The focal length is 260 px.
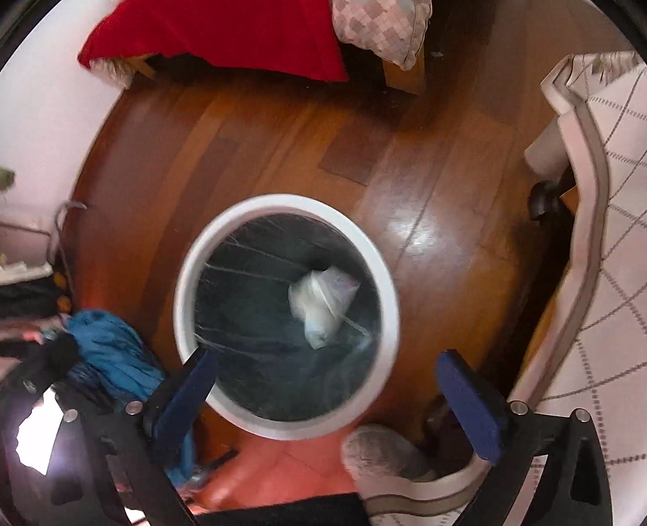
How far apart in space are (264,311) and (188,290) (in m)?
0.16

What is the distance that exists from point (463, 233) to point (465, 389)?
1.416 ft

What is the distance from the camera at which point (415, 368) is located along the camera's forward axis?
44.0 cm

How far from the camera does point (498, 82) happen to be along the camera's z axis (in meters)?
0.44

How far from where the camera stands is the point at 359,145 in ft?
1.71

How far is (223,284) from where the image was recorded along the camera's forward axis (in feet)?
1.05

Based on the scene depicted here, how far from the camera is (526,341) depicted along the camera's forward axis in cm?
38.0

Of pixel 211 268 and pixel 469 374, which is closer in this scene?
pixel 469 374

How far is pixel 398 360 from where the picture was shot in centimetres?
45.1

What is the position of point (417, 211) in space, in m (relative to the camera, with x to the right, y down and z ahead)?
(0.176, -0.098, 0.474)

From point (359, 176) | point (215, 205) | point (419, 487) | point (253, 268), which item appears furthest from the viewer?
point (215, 205)

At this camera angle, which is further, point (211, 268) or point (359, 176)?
point (359, 176)

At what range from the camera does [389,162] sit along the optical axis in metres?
0.50

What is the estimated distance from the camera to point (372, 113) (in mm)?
523

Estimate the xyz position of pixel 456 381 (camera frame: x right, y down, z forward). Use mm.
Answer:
(52, 46, 88)

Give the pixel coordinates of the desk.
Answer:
[628, 241]

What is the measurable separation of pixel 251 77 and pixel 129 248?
0.67 m

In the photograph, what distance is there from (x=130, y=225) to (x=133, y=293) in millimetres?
234
